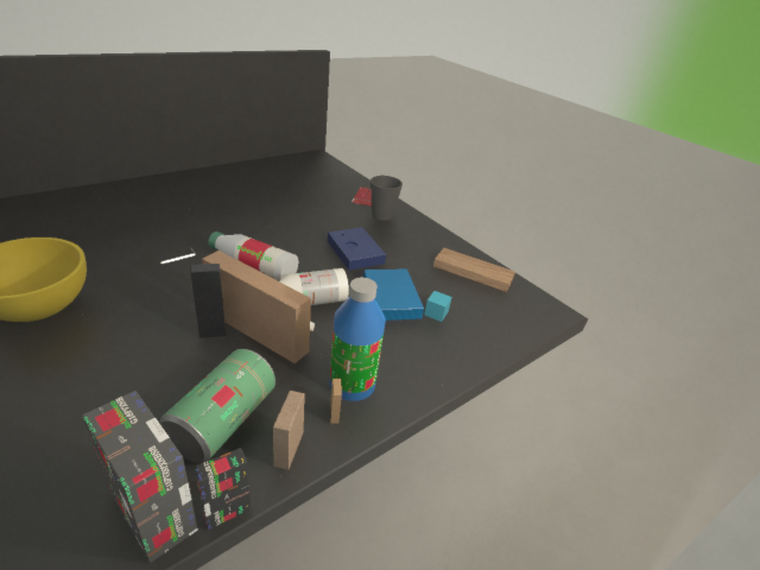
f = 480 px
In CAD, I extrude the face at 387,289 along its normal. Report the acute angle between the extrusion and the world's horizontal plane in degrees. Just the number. 90
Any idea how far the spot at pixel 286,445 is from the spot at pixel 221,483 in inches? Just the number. 3
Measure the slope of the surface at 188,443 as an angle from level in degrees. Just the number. 90
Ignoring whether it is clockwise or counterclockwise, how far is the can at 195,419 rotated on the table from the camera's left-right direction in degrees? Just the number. 65
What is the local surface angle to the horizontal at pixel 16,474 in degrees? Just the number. 0
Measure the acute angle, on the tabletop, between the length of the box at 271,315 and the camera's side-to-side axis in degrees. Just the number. 33
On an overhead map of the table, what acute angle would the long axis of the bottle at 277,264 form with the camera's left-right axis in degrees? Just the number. 26
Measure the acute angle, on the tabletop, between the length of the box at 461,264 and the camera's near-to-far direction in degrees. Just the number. 69
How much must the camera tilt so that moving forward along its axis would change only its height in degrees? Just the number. 55
